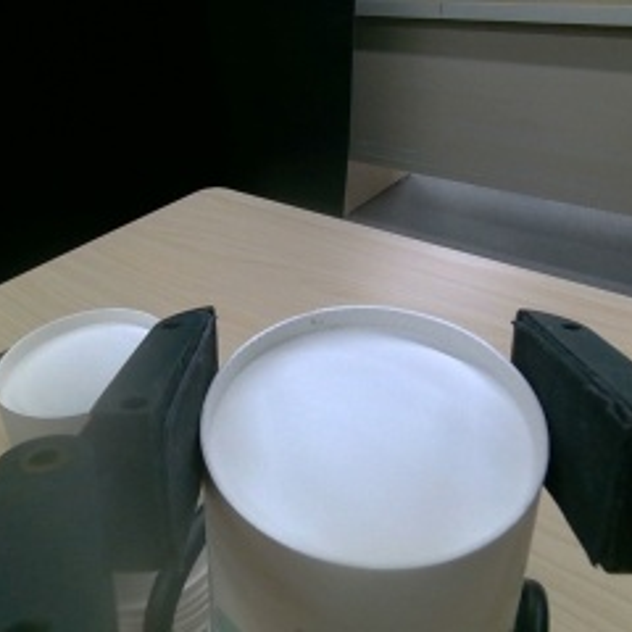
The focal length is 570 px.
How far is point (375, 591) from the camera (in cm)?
6.8
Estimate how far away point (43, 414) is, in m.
0.15
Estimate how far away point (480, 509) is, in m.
0.07
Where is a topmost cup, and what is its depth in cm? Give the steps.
Position in the image: (59, 367)
Edges: (9, 438), (101, 310)
Size in the image = √((101 − 9)² + (438 − 310)²) = 158 px
True size ≈ 5.0 cm
Depth = focal length × true size / size in the image = 570 × 5.0 / 158 = 18.0 cm
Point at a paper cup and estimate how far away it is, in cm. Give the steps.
Position in the image: (375, 435)
Edges: (209, 468), (543, 468)
Size in the image = 543 − 209 = 334 px
True size ≈ 4.6 cm
Depth = focal length × true size / size in the image = 570 × 4.6 / 334 = 7.9 cm
